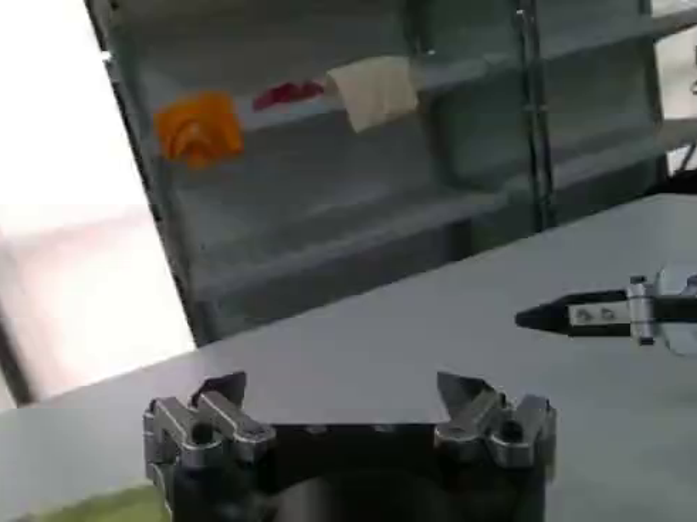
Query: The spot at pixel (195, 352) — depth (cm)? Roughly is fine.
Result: roughly 59 cm
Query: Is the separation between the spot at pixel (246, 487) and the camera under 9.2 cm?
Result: no
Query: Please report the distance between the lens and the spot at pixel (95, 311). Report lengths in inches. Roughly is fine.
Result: roughly 63 in
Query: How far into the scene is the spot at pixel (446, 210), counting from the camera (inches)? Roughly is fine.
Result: roughly 52 in
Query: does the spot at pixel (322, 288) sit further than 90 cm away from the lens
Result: yes
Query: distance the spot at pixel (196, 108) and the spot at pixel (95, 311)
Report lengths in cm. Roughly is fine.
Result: roughly 95 cm
